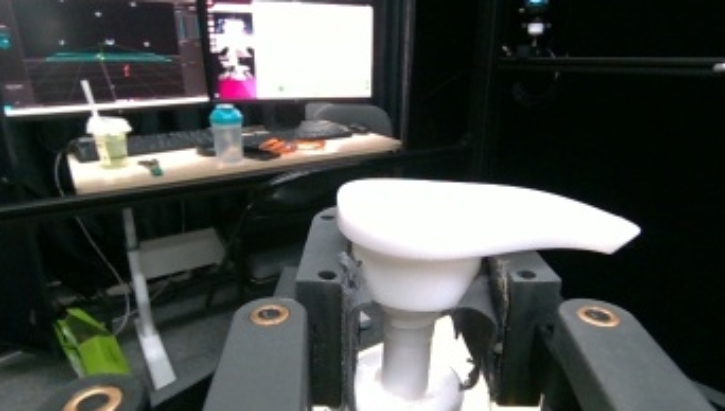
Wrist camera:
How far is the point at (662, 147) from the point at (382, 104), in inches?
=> 60.7 inches.
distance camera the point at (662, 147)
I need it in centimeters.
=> 114.0 centimeters.
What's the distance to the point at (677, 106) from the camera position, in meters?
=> 1.096 meters.
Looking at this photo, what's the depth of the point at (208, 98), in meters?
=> 1.615 meters.
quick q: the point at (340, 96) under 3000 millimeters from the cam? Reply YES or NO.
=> YES.
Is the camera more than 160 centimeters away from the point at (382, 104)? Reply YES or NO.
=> YES.
